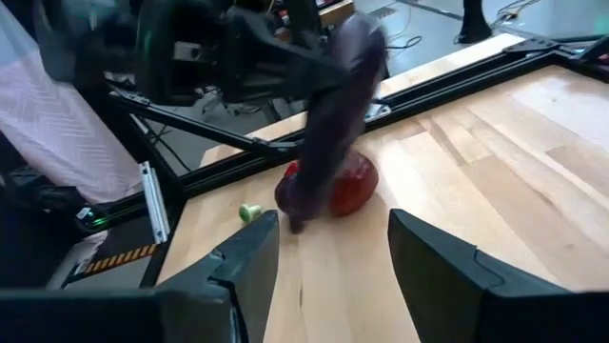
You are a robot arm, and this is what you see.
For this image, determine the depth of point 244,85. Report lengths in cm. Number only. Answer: 18.8
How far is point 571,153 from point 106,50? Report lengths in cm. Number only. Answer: 47.1
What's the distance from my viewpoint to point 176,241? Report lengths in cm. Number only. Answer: 51.5
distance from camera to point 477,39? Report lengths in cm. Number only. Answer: 257.2
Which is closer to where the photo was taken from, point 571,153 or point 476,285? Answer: point 476,285
